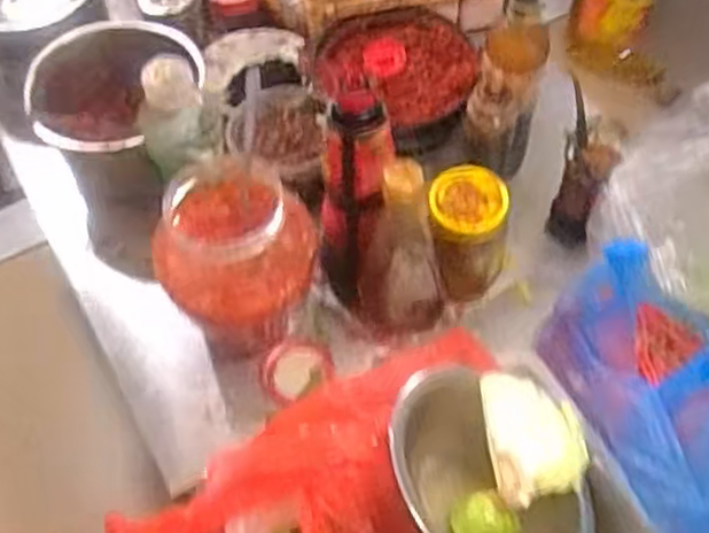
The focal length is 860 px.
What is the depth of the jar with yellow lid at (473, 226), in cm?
82.7
